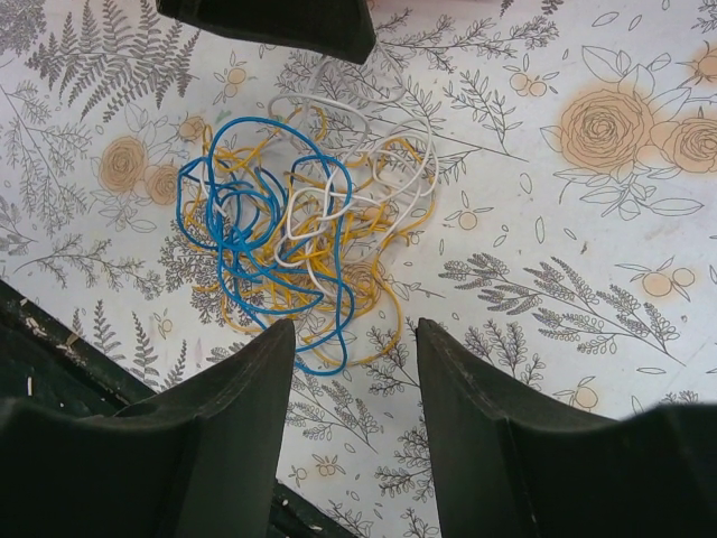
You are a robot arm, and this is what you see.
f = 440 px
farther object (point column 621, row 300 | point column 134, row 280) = point column 134, row 280
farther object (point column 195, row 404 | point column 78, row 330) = point column 78, row 330
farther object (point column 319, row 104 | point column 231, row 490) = point column 319, row 104
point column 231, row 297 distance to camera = 10.1 in
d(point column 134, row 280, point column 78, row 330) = 2.1 in
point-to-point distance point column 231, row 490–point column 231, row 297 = 7.4 in
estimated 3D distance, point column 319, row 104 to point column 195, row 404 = 8.5 in
